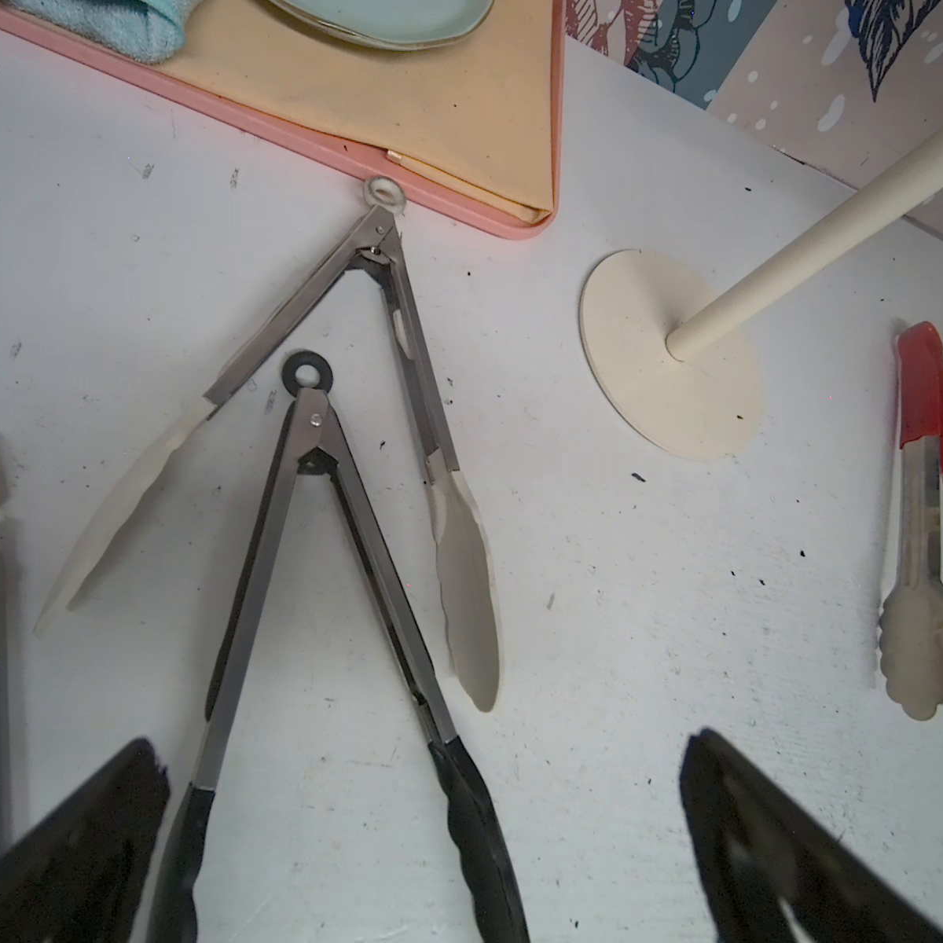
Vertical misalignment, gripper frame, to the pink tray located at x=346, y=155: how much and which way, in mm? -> Up: 97 mm.
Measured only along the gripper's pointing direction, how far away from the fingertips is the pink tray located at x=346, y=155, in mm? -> 266 mm.
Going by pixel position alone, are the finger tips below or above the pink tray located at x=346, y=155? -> Below.
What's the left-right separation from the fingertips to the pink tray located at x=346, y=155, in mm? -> Left: 36 mm.
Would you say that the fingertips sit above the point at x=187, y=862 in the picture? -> Yes.
